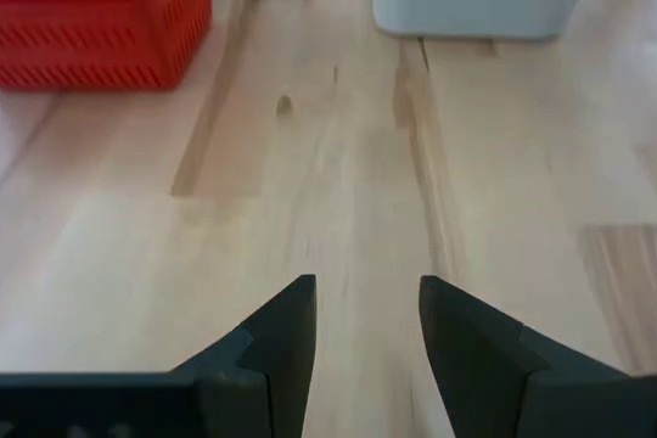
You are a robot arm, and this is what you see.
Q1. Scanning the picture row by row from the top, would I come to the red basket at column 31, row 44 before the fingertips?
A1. yes

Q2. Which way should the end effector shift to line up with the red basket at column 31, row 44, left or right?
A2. left

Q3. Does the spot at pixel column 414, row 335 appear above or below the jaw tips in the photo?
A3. below

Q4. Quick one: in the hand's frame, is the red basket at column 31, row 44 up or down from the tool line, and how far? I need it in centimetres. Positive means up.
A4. 7.5

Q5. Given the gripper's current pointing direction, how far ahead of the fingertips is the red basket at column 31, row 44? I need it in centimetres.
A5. 14.3

